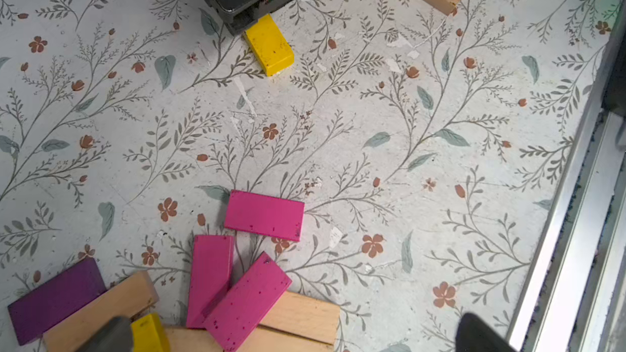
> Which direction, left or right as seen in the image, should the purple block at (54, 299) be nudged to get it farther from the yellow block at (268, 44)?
left
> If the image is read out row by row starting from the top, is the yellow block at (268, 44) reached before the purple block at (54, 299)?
yes
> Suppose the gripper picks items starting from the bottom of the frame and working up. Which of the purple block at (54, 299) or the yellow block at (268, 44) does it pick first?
the purple block
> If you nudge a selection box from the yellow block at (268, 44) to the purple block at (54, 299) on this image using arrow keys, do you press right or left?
left
